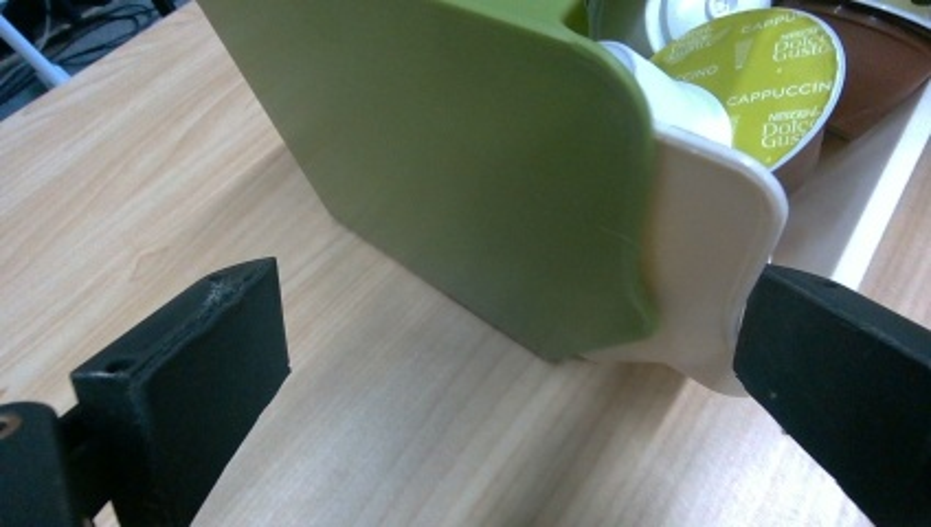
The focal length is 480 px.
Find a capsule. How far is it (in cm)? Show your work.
Pixel: (763, 84)
Edge pixels: (731, 115), (824, 25)
Span in pixels = √((824 − 731)² + (115 − 25)²) = 129 px
Real span ≈ 3.5 cm
Distance from the camera = focal length × real span / span in pixels = 480 × 3.5 / 129 = 13.0 cm
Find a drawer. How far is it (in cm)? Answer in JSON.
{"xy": [712, 253], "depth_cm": 7.4}
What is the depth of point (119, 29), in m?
1.556
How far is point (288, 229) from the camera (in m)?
0.224
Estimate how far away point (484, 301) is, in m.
0.168
